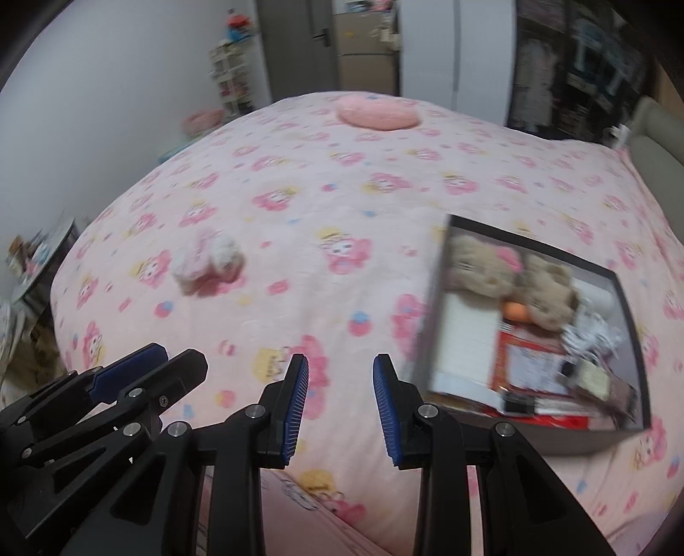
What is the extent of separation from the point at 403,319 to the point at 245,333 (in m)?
0.200

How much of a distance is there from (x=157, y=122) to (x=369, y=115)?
183.9 cm

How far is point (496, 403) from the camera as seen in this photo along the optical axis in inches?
7.71

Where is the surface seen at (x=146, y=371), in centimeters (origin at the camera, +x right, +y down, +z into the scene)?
(-11.3, 4.6, 12.0)

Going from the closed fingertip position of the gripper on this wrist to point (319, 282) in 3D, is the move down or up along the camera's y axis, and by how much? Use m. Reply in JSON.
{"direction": "up", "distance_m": 0.051}

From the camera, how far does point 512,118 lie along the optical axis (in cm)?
123.0

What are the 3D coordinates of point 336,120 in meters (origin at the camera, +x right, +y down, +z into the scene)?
(-0.008, -0.620, 0.802)

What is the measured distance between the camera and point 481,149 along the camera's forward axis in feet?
2.000

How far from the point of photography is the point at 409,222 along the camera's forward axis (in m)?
0.425

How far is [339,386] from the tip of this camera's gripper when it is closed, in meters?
0.158

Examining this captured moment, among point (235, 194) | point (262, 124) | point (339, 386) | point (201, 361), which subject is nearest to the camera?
point (201, 361)

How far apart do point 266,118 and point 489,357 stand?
114.4cm

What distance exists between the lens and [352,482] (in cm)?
22.2

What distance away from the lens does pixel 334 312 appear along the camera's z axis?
0.330m

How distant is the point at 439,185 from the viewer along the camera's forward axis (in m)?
0.491

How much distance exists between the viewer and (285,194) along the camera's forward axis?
1.663ft

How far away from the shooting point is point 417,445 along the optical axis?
66 mm

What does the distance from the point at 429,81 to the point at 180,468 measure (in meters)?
2.064

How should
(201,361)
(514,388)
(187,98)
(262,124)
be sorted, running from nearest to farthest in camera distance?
(201,361) < (514,388) < (262,124) < (187,98)

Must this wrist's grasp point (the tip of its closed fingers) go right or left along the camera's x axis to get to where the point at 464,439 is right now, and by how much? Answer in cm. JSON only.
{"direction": "right", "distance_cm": 3.8}

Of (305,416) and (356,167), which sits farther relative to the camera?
(356,167)

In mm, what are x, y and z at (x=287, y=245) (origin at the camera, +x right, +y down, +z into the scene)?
(-80, -75, 410)

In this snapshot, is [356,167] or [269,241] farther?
[356,167]

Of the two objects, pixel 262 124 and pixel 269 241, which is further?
pixel 262 124

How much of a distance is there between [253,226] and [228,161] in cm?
37.2

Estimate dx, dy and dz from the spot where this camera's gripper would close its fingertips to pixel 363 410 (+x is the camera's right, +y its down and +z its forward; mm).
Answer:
(25, 87, 128)

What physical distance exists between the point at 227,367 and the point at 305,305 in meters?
0.127
